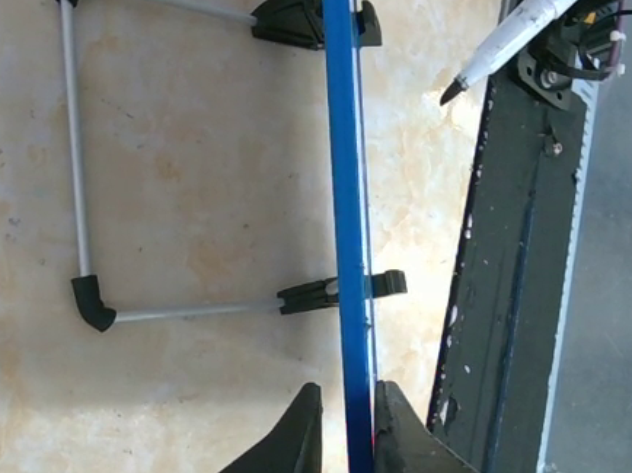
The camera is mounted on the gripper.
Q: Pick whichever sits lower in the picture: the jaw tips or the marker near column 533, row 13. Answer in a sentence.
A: In the picture, the jaw tips appear lower than the marker near column 533, row 13.
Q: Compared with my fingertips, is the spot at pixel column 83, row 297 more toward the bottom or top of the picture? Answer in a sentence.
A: The spot at pixel column 83, row 297 is closer to the top edge than the fingertips.
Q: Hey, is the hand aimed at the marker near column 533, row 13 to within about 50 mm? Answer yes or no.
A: no
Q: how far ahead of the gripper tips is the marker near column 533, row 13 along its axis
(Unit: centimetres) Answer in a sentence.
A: Only counting the approach direction, the marker near column 533, row 13 is forward of the fingertip plane by 8.1 cm.
